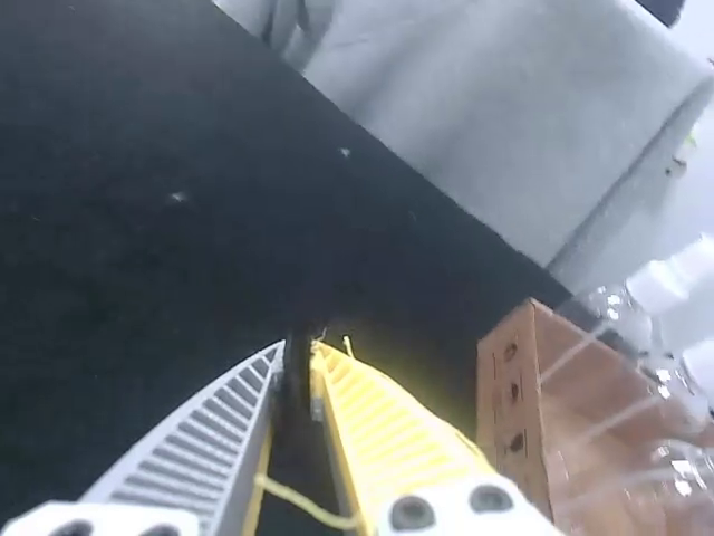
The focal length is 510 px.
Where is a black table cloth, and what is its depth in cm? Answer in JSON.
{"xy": [190, 211], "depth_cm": 28.9}
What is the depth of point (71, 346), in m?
0.207
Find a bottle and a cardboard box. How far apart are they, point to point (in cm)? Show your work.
Bottle: pixel (616, 315), depth ≈ 27.0 cm
Cardboard box: pixel (524, 424), depth ≈ 25.1 cm
Difference across the image ≈ 7.6 cm
Depth difference = 27.0 - 25.1 = 1.9 cm
Distance = sqrt(difference across the image^2 + depth difference^2) = sqrt(7.6^2 + 1.9^2) = 7.8 cm
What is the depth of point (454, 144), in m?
0.574
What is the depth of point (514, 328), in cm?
30.8
